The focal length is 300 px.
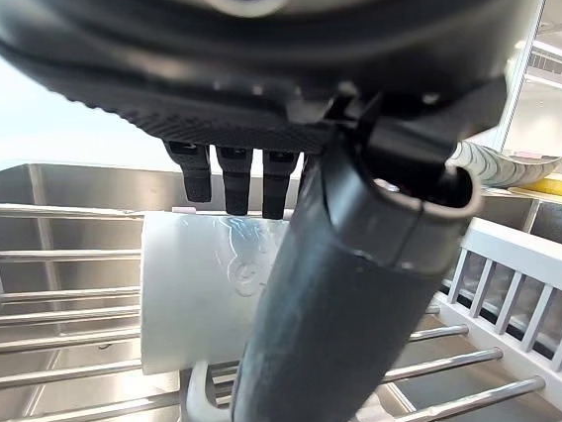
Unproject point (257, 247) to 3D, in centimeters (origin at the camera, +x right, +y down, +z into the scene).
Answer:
(-1.0, 1.5, 12.1)

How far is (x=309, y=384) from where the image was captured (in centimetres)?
7.9

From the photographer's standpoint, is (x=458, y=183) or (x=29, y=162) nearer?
(x=458, y=183)

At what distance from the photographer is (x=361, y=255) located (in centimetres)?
6.4

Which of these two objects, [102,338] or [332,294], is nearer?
[332,294]

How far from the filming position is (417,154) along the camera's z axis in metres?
0.062

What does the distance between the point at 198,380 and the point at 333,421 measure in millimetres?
46

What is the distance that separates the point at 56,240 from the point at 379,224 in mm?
365

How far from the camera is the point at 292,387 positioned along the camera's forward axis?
80mm

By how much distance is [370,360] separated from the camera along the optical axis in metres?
0.075

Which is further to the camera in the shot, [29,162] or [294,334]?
[29,162]

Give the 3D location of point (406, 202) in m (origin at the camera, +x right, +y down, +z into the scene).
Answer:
(0.025, -0.002, 0.060)

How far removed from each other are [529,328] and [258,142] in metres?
0.197

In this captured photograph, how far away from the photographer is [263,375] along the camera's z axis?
8.3 cm

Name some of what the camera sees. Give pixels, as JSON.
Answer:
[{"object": "white mug", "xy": [210, 304]}]

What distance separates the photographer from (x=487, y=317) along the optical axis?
0.660ft

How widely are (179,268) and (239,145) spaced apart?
0.184 ft

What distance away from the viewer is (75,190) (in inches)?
13.24
